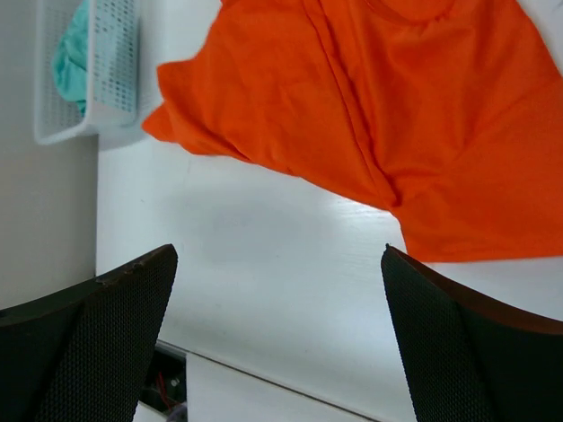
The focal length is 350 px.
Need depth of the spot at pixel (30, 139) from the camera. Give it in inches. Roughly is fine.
29 inches
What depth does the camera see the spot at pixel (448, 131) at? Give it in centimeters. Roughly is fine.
33 centimeters
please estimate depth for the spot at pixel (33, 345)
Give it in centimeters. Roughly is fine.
7 centimeters
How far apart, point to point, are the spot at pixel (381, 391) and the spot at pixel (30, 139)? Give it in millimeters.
796 millimeters
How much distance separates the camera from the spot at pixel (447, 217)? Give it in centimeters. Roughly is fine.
32 centimeters
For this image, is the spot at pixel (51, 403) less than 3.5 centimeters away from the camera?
no
